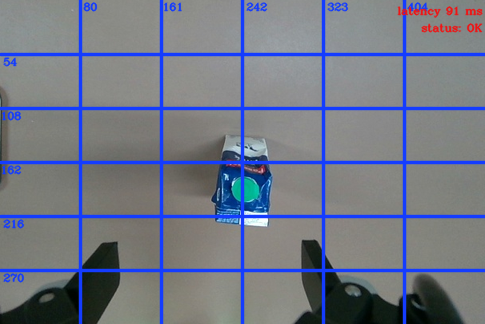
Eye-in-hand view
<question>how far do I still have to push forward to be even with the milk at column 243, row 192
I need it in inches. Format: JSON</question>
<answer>{"value_in": 9.0}</answer>
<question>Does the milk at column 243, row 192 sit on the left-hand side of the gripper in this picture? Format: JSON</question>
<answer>{"value": false}</answer>
